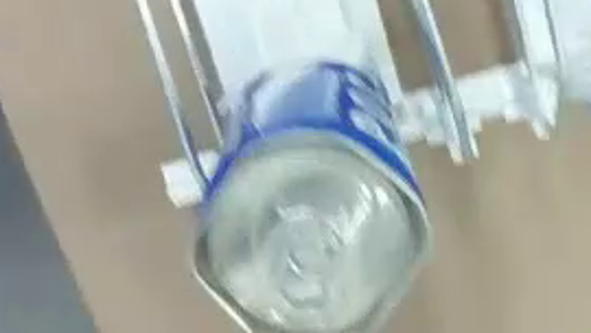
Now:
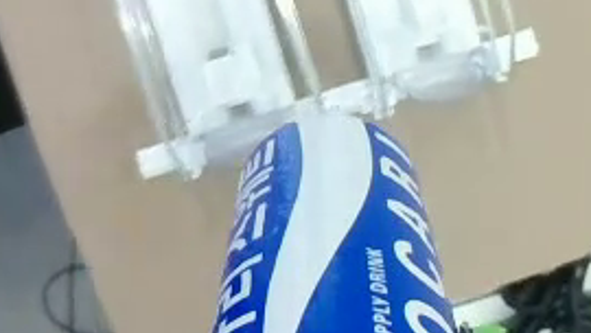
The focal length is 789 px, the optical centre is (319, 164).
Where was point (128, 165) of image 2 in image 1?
[151, 182]
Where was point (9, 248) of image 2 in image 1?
[41, 216]
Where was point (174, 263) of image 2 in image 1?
[213, 325]
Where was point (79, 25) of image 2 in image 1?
out of view
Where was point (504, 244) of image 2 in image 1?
out of view
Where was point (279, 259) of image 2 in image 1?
out of view
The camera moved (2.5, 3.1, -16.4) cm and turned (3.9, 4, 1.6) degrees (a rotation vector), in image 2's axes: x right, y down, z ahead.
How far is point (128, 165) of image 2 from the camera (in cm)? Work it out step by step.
Same point in image 1: (151, 182)
Lens distortion: small
Corrected for the turn = (151, 182) rotated by (-3.9, -4, -1.6) degrees = (93, 242)
Parallax in y = 242 - 165 = 77 px
Pixels from centre = 242 - 164 = 78 px
Depth = (focal length * move down - pixels from centre * move ahead) / parallax = (789 * 3.1 - 78 * (-16.4)) / 77 = (2445.9 - (-1279.2)) / 77 = 3725.1 / 77 = 48.4 cm
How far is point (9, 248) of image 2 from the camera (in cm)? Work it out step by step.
Same point in image 1: (41, 216)
Lens distortion: too large to triangulate
Depth by eye ≈ 142.0 cm
